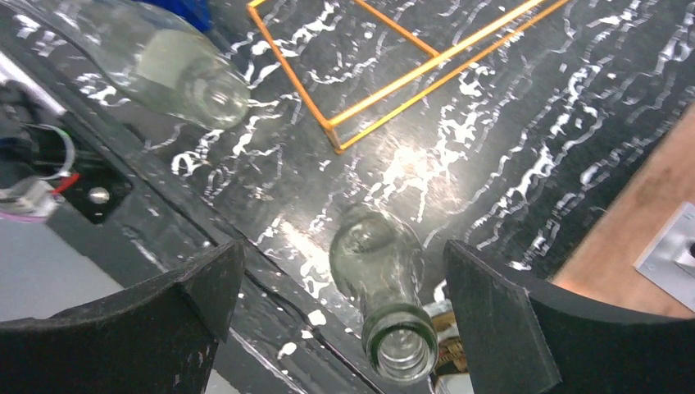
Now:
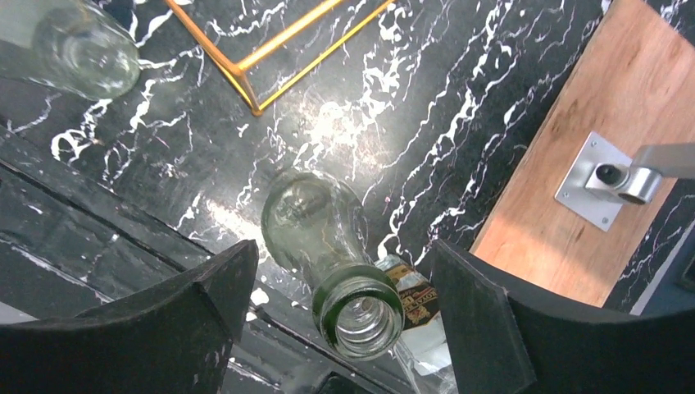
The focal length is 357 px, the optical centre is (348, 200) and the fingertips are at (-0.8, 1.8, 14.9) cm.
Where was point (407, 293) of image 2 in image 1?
[457, 340]
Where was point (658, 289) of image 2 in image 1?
out of view
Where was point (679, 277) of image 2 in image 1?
out of view
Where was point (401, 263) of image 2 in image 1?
[451, 310]
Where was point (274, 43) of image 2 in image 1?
[365, 103]
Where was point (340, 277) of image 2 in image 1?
[389, 309]
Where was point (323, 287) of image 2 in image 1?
[373, 316]
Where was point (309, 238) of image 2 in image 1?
[369, 272]
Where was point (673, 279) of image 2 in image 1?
out of view
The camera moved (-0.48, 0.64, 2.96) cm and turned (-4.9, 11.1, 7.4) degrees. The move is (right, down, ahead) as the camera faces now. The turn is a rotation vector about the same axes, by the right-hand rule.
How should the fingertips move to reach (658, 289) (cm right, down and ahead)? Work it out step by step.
Same point in image 1: out of view, so can't triangulate
Depth by eye ≈ 18.8 cm
Right of the camera ≈ 16.6 cm
Down from the camera ≈ 4.7 cm
From the fingertips = (right, down, depth) - fingertips = (16.6, 4.7, 18.8) - (-0.8, 1.8, 14.9) = (17.4, 2.9, 3.9) cm
Is that point where the fingertips would close? no
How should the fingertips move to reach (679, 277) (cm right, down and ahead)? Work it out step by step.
Same point in image 1: out of view, so can't triangulate
Depth by eye ≈ 18.1 cm
Right of the camera ≈ 17.0 cm
Down from the camera ≈ 4.0 cm
From the fingertips = (right, down, depth) - fingertips = (17.0, 4.0, 18.1) - (-0.8, 1.8, 14.9) = (17.8, 2.2, 3.2) cm
Is that point where the fingertips would close? no
